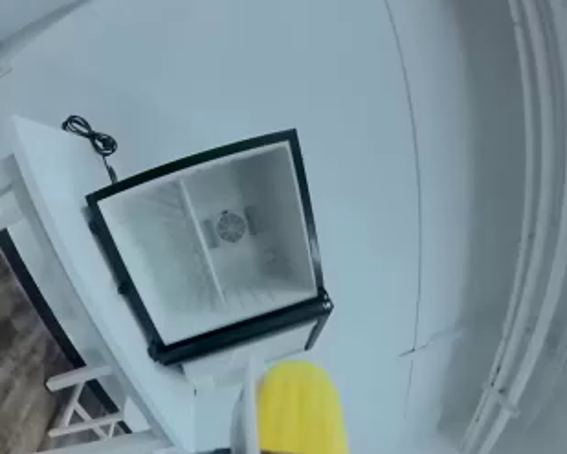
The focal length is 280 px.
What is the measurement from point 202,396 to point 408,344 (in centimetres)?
147.1

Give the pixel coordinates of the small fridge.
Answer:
[211,243]

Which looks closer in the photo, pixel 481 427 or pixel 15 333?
pixel 15 333

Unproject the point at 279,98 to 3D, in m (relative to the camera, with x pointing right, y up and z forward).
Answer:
(-0.008, 0.554, 1.218)

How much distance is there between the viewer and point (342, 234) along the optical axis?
1457 mm

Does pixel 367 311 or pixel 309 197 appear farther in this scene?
pixel 367 311

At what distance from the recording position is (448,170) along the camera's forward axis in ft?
5.200

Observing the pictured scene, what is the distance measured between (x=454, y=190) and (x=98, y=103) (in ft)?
6.062

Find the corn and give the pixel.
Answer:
(301, 408)

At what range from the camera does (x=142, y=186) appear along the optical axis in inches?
21.36

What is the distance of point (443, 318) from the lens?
1.857 m

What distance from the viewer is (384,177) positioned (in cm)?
146.3

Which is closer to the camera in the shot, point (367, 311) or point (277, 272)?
point (277, 272)

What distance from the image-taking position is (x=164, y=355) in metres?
0.579

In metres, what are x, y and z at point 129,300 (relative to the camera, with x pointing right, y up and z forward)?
(-0.370, -0.160, 0.585)

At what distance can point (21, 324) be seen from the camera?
0.871 meters

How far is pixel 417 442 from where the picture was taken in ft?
7.512

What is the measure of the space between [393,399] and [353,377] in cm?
61.2

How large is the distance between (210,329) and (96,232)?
35.4cm
